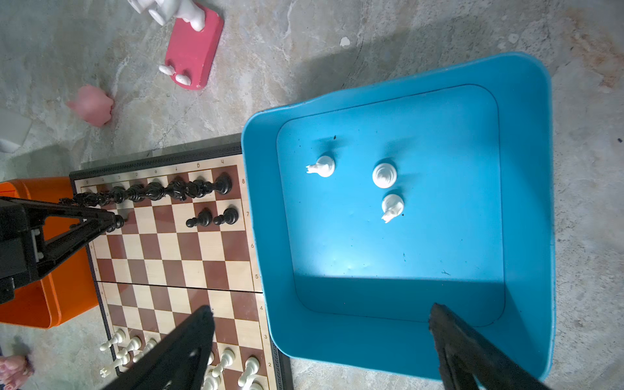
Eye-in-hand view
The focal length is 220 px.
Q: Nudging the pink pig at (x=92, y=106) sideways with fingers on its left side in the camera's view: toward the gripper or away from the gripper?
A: toward the gripper
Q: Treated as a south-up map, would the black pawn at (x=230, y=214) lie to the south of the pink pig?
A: no
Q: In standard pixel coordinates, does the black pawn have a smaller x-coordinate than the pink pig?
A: no
